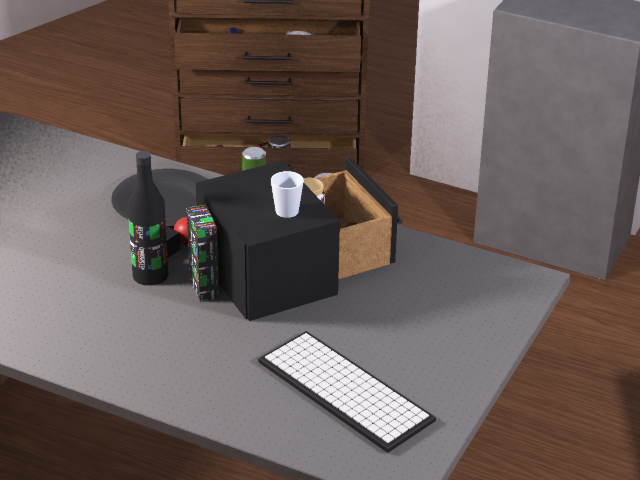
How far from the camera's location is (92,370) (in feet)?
9.88

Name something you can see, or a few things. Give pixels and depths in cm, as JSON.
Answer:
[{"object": "cup", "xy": [287, 193], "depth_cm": 308.4}, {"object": "keyboard", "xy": [347, 391], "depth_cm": 294.4}]

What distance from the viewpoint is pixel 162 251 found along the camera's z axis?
3.21m

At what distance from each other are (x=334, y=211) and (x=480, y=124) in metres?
1.64

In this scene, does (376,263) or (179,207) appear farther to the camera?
(179,207)

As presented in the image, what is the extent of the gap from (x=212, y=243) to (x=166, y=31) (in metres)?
3.03

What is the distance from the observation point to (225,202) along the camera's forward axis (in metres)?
3.17

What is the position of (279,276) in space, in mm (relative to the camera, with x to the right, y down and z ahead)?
(-82, 74, 3122)

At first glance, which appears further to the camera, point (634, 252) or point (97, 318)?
point (634, 252)

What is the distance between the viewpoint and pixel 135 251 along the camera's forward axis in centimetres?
320.5

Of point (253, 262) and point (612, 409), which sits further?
point (612, 409)

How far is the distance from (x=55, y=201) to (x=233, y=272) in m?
0.58

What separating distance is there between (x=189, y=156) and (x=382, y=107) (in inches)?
33.45

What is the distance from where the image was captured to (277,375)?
118.20 inches

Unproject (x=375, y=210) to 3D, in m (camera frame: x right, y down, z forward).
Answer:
(0.118, -0.063, 3.269)

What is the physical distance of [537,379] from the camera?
429.9 cm

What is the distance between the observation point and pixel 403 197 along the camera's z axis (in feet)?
16.59

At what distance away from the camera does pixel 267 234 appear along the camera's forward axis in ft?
10.10
